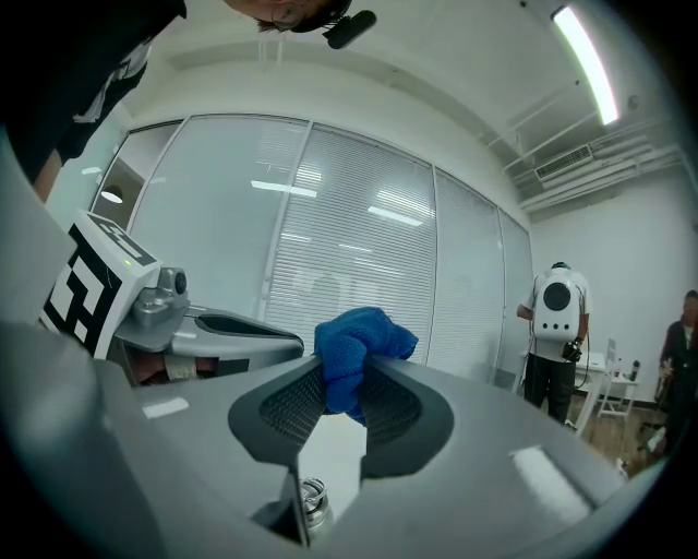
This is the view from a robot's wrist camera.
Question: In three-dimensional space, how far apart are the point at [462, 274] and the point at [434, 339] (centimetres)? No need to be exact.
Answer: approx 56 cm

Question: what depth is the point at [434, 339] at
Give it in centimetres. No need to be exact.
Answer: The depth is 103 cm.

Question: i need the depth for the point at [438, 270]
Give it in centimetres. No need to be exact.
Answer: That's 110 cm.

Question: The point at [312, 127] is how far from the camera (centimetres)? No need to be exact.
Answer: The point at [312, 127] sits about 98 cm away.

